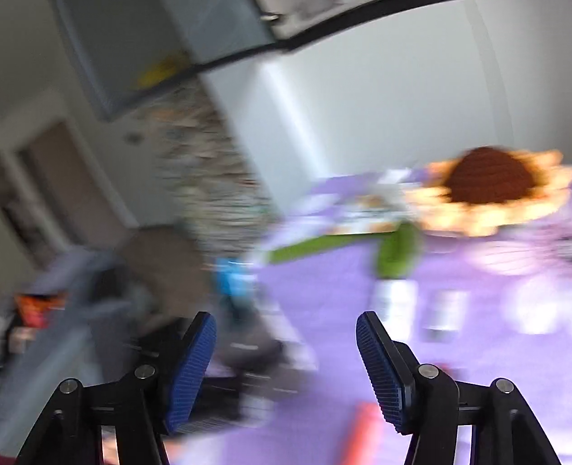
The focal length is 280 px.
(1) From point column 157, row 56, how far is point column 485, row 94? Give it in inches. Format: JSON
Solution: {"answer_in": 27.8}
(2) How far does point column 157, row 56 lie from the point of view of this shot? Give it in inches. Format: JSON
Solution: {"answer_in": 17.7}
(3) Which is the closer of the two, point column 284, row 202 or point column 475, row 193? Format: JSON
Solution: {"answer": "point column 475, row 193"}
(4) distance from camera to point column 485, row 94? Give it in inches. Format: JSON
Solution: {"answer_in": 17.6}
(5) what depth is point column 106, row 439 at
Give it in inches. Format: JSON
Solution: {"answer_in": 4.9}
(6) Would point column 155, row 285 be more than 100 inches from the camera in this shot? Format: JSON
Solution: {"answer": false}
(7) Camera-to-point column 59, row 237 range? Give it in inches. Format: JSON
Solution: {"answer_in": 111.7}
